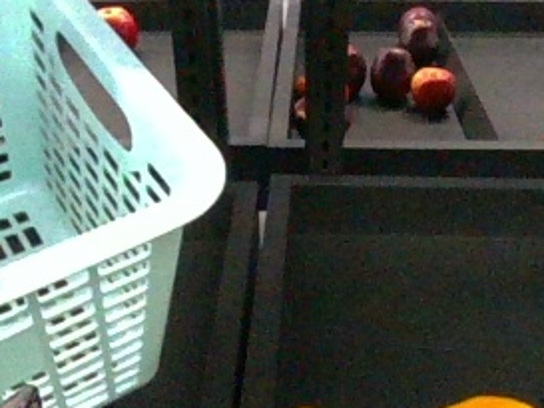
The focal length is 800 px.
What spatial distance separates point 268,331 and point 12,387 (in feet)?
1.159

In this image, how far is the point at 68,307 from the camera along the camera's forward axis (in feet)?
1.185

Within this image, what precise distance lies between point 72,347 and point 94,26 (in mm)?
180

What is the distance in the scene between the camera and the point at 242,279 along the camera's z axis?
31.54 inches

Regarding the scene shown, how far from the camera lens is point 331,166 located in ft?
3.166

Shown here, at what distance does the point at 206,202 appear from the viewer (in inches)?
14.28

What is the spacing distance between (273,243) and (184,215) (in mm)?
483

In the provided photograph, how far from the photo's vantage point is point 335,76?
91.0 centimetres

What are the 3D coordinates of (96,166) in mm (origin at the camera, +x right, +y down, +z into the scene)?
(-105, -22, 481)

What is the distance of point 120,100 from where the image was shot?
1.398ft

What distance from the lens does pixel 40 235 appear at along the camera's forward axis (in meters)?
0.590

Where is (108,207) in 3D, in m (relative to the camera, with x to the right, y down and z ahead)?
(-0.100, 0.003, 0.489)

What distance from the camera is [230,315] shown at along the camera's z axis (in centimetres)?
75.0

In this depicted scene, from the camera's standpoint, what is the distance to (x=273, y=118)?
1.092 m

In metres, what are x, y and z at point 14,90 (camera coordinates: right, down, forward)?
(-0.179, -0.079, 0.560)
